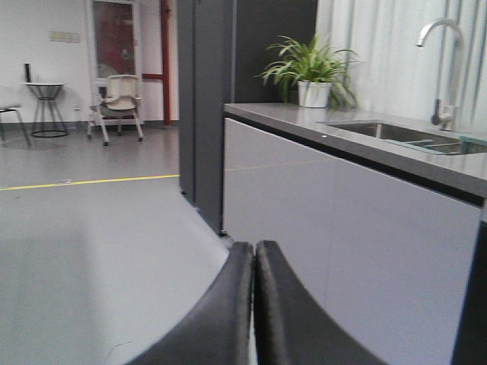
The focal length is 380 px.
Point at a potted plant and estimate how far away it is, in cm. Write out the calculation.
Position in the image: (307, 66)
Edge pixels: (261, 73), (347, 70)
Span in pixels = √((347 - 261)² + (73 - 70)²) = 86 px
Real span ≈ 47.6 cm
Depth = focal length × real span / span in pixels = 380 × 47.6 / 86 = 210.3 cm
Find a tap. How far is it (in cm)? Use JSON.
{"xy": [444, 117], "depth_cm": 139.2}
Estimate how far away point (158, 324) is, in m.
1.54
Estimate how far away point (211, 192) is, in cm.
239.2
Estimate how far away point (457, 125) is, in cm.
154.0
